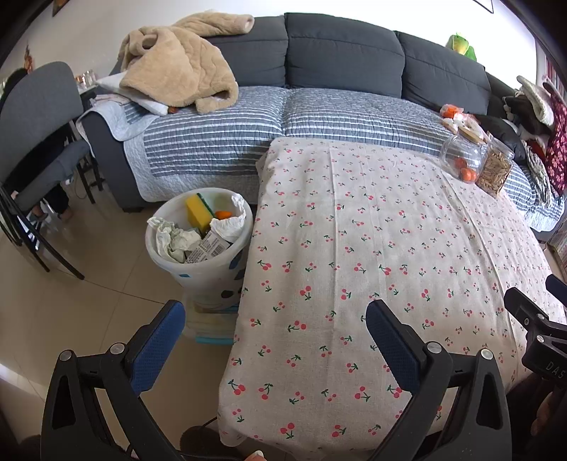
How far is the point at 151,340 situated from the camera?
2.71 inches

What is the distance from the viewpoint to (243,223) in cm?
34.2

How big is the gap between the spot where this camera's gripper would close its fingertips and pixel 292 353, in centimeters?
9.4

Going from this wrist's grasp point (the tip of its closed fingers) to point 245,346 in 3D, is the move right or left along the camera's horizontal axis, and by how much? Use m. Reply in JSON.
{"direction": "left", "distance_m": 0.032}

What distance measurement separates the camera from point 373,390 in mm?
152

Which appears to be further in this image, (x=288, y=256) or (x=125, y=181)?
(x=125, y=181)

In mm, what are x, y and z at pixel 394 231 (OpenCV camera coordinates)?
(181, -12, 303)

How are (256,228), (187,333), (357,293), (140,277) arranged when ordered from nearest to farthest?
(357,293) → (256,228) → (187,333) → (140,277)

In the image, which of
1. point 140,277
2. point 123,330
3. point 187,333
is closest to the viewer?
point 187,333

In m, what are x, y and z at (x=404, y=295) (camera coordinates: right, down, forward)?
(0.150, 0.065, 0.219)

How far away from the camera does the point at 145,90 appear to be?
0.48 m

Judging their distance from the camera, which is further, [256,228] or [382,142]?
[382,142]

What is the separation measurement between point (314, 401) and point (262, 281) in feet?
0.49

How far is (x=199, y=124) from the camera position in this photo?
0.55 meters

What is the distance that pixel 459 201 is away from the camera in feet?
1.16

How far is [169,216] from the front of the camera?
38.8 centimetres

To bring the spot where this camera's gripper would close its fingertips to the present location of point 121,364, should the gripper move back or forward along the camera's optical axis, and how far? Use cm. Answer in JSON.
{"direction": "back", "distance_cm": 7.8}

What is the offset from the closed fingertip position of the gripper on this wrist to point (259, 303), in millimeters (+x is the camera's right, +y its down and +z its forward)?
(-20, 37, 107)

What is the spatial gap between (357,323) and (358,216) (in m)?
0.18

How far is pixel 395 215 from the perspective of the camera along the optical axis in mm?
327

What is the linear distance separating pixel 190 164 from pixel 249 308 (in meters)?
0.56

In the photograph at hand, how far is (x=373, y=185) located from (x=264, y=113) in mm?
385

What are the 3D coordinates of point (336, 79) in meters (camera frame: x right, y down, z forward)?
(0.272, -0.733, 0.773)

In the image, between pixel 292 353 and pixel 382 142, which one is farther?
pixel 382 142

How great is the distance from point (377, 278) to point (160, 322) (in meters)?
0.24

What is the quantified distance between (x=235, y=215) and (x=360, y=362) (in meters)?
0.33

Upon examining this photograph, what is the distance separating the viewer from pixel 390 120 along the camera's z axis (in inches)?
20.20
